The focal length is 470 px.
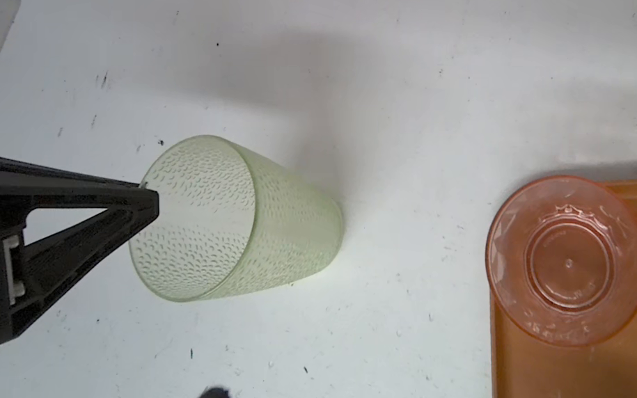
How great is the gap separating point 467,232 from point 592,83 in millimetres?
125

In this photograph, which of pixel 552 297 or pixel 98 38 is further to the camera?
pixel 98 38

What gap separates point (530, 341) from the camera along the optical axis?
27.1 cm

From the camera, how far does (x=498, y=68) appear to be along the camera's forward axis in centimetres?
30.5

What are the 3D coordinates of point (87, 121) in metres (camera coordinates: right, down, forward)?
(-0.203, -0.071, 0.498)

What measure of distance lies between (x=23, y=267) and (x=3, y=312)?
0.74 inches

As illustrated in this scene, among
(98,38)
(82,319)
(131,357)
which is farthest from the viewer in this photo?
(98,38)

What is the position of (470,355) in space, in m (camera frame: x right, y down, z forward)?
(0.096, 0.092, 0.293)

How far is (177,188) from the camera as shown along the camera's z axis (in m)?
0.29

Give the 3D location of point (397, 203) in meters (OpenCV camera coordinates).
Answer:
(0.057, 0.003, 0.331)

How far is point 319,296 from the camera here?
0.35 meters

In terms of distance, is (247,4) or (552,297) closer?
(552,297)

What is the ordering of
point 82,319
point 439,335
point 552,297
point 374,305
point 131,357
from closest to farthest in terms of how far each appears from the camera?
point 552,297 < point 439,335 < point 374,305 < point 131,357 < point 82,319

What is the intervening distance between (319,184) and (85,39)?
0.30m

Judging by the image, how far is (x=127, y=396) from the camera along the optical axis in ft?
1.39

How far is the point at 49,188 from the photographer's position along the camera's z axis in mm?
239

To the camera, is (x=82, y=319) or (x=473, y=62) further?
(x=82, y=319)

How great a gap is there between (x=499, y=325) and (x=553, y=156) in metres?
0.11

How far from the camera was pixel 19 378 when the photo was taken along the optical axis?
18.93 inches

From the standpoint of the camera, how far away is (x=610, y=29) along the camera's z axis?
0.27 metres

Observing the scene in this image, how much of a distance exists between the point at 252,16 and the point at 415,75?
16.6cm

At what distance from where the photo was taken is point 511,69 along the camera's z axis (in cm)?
30.0

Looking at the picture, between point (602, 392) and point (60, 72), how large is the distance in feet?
1.77
